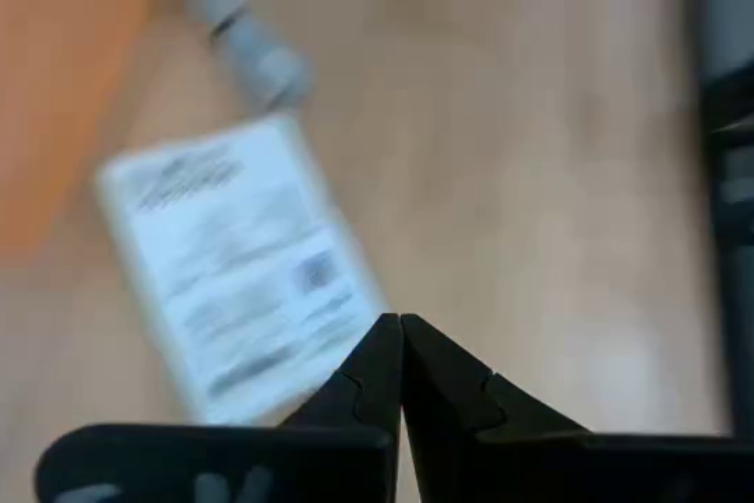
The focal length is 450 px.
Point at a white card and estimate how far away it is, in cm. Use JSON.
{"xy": [264, 305], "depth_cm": 18.3}
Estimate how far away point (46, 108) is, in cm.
20.2
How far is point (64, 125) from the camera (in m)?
0.201
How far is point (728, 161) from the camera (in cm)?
29.0
